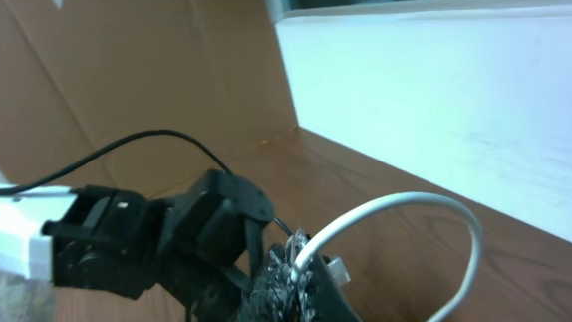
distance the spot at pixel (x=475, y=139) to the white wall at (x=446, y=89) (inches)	4
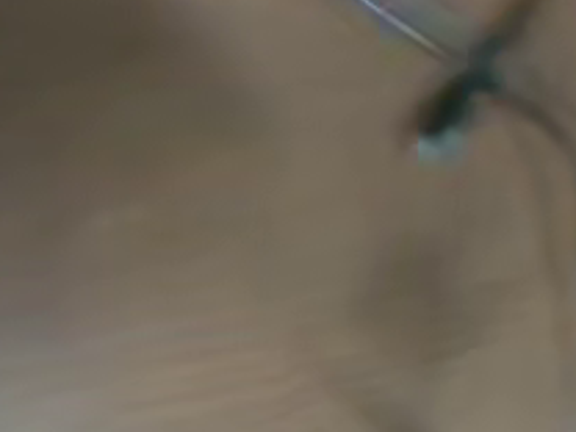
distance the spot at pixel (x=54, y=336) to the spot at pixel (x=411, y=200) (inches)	4
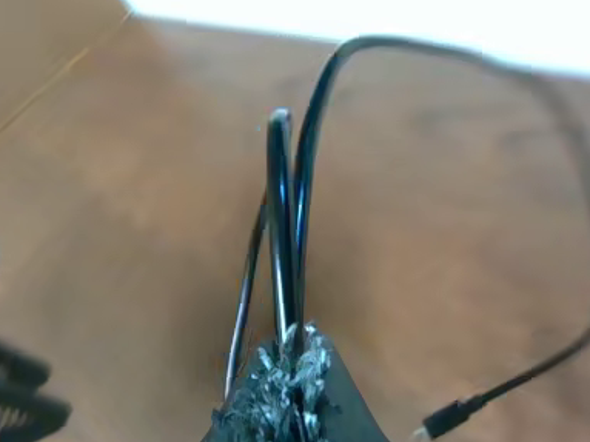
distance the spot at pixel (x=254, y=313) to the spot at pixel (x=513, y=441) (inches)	9
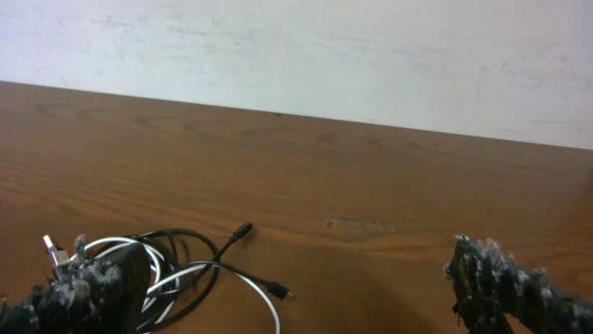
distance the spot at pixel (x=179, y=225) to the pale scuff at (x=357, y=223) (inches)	8
